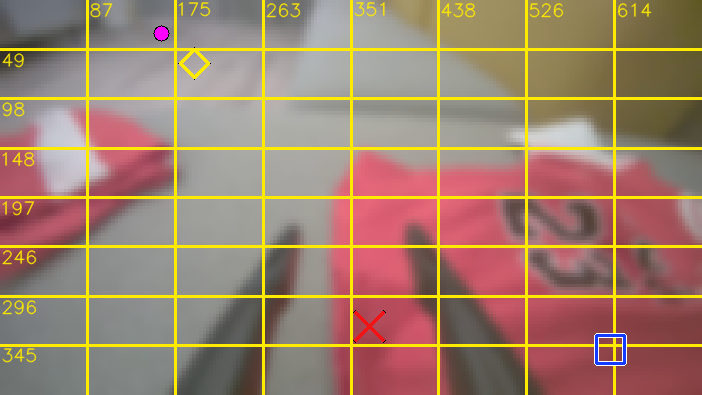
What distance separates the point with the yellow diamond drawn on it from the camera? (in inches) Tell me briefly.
Around 67.9 inches.
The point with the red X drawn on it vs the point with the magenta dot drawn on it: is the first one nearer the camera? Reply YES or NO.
YES
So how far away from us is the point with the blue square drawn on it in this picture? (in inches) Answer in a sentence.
I'd say 5.7 inches.
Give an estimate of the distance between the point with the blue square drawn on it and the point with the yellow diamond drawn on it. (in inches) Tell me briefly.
About 88.0 inches.
